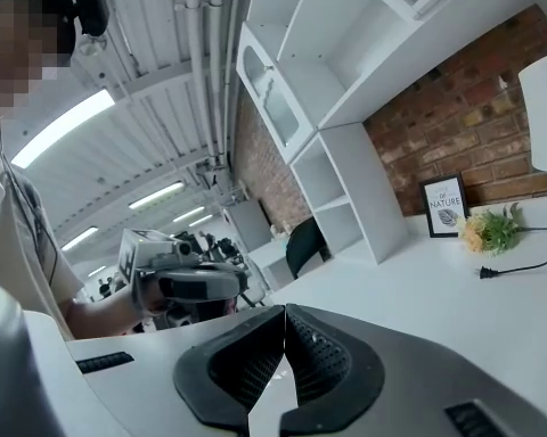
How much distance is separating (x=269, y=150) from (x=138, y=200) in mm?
2946

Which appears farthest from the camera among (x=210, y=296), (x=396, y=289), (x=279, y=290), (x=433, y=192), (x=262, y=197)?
(x=262, y=197)

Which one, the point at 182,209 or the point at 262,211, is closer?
the point at 262,211

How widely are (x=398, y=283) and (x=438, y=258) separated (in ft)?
0.48

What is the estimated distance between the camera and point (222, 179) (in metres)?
3.52

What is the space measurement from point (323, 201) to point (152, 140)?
9.275ft

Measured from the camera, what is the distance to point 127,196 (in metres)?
2.82

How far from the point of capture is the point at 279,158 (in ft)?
5.24

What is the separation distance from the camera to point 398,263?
47.0 centimetres

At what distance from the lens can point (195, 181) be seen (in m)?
3.52

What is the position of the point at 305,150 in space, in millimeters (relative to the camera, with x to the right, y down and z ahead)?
(125, -266, 642)

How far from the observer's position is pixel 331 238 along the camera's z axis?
0.79m

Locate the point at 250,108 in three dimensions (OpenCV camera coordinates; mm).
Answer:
(-268, -1218, 1728)

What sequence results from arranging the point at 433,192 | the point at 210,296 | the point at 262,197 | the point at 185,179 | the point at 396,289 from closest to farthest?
the point at 210,296 < the point at 396,289 < the point at 433,192 < the point at 262,197 < the point at 185,179

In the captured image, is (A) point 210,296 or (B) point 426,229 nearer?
(A) point 210,296

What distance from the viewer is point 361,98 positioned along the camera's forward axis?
38.5cm

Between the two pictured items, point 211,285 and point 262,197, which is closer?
point 211,285

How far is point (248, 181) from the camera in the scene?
2.92 m

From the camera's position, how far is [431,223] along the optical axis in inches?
18.54

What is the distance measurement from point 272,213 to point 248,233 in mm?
508

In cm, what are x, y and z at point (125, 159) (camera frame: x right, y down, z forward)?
(-240.9, -95.9, 227.7)

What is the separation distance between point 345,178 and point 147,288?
570mm

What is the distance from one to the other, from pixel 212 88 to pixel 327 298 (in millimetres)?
2075
